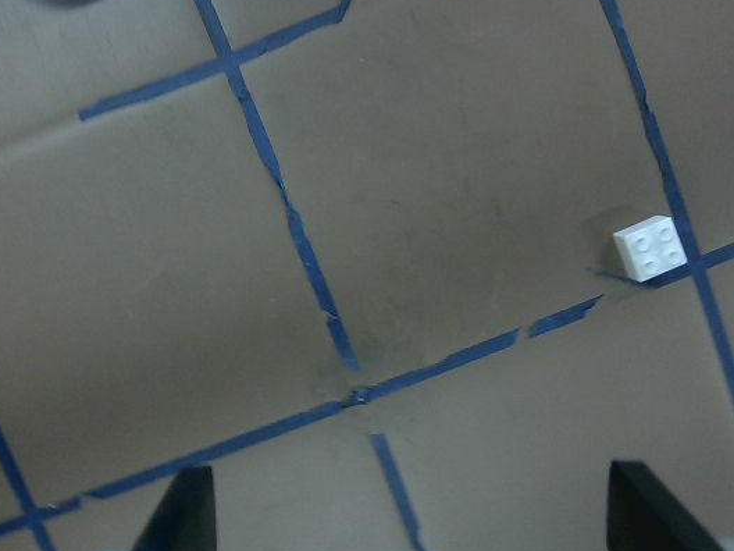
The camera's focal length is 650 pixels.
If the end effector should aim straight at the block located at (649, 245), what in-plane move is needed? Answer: 6.7 inches to the right, 1.2 inches up
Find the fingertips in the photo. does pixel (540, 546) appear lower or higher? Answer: Lower
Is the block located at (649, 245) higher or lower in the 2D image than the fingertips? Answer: Higher
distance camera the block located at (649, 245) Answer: Approximately 16.1 inches
